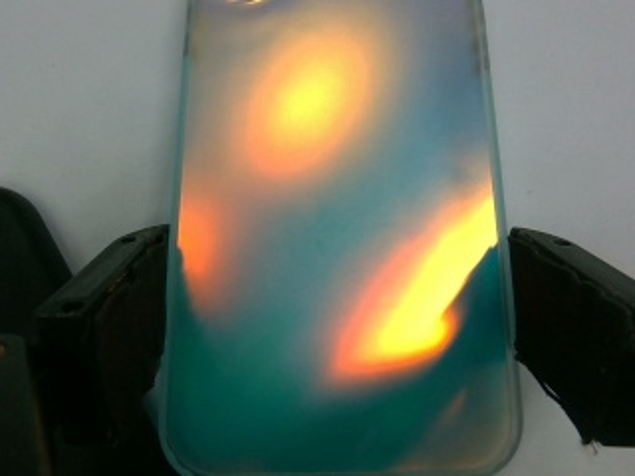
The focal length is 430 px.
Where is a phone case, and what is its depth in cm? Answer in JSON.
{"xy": [334, 246], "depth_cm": 9.1}
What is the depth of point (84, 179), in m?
0.109
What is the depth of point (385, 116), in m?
0.096
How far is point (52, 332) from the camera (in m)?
0.061
